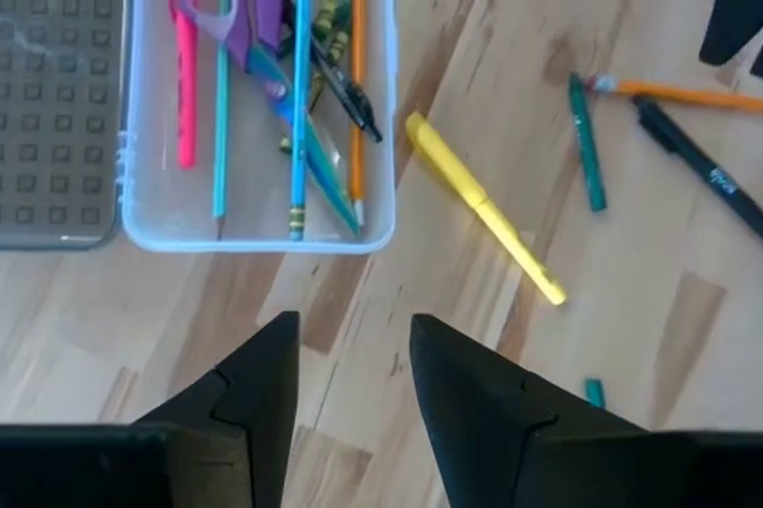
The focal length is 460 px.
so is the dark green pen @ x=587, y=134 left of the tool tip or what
No.
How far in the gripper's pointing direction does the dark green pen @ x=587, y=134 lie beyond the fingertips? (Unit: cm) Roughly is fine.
That'd be 19 centimeters.
